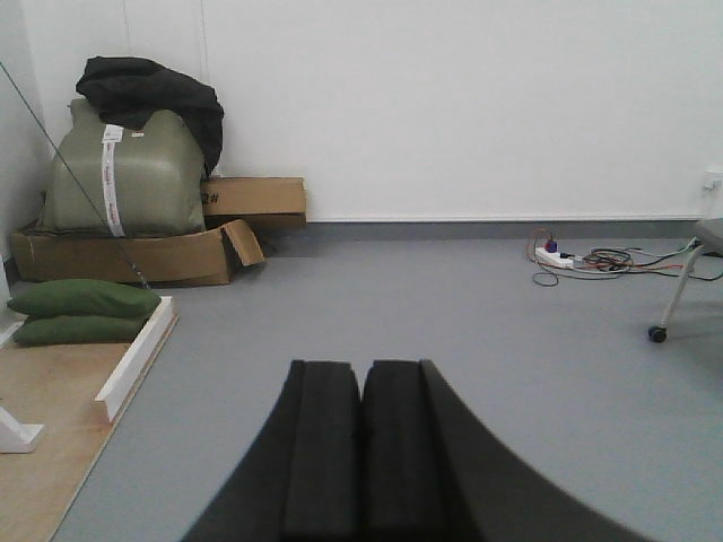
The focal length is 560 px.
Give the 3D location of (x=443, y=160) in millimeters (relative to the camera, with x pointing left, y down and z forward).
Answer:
(-406, -458, 2793)

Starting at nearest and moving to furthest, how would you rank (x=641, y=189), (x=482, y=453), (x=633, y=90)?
1. (x=482, y=453)
2. (x=633, y=90)
3. (x=641, y=189)

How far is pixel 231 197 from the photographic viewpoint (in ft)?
8.349

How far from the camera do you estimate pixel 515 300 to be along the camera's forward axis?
226.0 centimetres

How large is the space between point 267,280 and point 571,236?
160.5 centimetres

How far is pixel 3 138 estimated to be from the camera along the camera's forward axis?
2.370 meters

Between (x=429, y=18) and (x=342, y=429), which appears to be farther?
(x=429, y=18)

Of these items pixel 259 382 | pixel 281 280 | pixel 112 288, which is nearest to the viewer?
pixel 259 382

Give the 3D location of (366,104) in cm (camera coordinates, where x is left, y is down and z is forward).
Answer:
(-2.2, -71.1, 268.5)

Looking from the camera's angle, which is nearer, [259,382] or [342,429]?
[342,429]

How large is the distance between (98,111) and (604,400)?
7.279ft

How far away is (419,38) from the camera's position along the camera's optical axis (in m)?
2.582

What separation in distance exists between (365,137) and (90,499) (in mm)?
1953

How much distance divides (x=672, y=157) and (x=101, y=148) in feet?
8.701

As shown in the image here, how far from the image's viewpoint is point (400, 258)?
2691 millimetres

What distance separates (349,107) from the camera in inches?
105.94

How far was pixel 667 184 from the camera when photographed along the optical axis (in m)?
2.867

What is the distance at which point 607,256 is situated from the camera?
2699 mm

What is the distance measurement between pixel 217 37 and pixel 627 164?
2073 millimetres

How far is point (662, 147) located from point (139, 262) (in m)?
2.510

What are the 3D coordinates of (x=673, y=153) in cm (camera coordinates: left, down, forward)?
(-154.8, -49.5, 280.3)

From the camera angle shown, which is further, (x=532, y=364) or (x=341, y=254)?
(x=341, y=254)

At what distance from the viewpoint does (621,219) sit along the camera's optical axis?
9.567 ft
